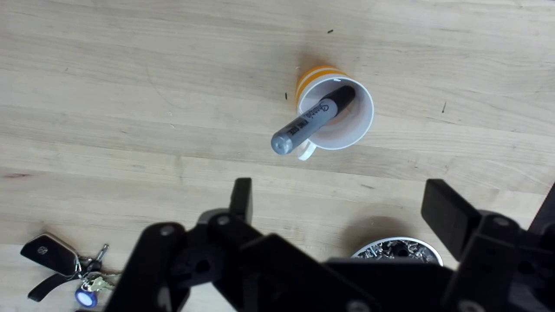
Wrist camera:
Q1. What distance is the blue tag from the camera at (centimeters)? No need to be exact. Say it as you would aloud.
A1. forty-eight centimetres

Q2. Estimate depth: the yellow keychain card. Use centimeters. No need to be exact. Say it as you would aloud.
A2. no yellow keychain card visible

Q3. Where in the image can you see the black fob?
A3. (49, 255)

Q4. I'd like to know which is nearer the camera: the spot at pixel (295, 186) or the spot at pixel (448, 204).
A4. the spot at pixel (448, 204)

